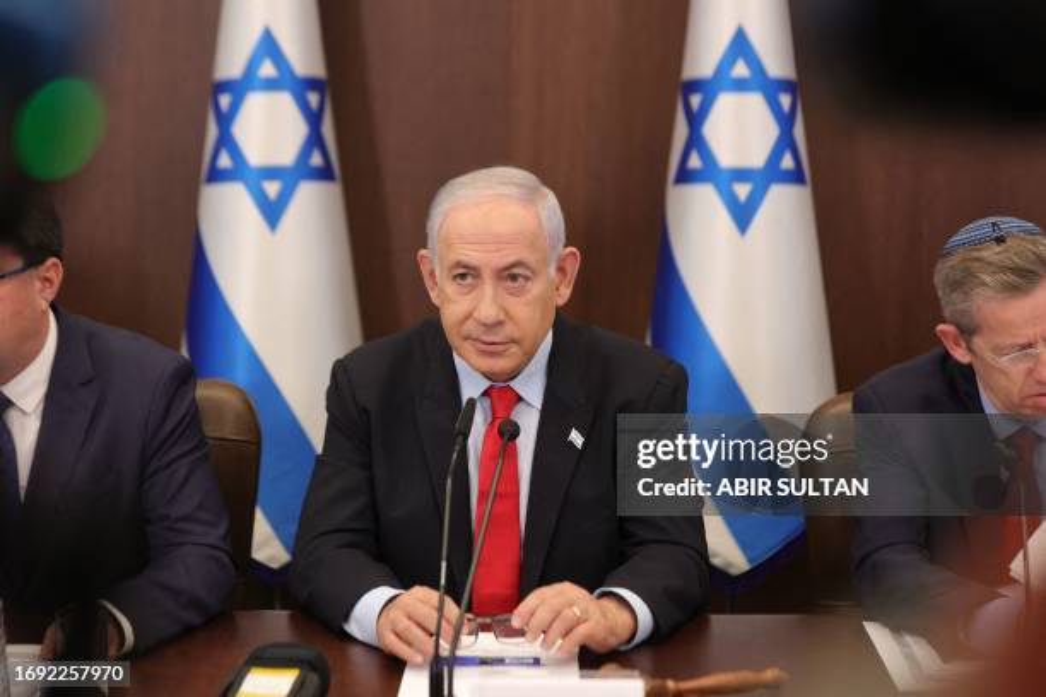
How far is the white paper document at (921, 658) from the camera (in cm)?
571.4
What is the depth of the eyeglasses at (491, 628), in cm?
578.6
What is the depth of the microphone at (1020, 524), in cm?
570.2
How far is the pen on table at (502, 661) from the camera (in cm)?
571.2
